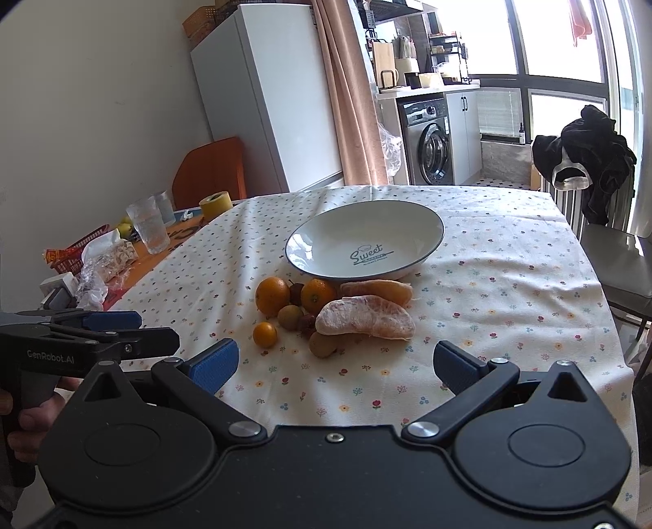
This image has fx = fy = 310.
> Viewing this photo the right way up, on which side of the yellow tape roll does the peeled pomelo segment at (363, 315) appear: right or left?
right
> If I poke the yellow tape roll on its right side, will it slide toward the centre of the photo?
no
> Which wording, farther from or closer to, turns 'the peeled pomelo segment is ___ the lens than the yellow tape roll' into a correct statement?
closer to
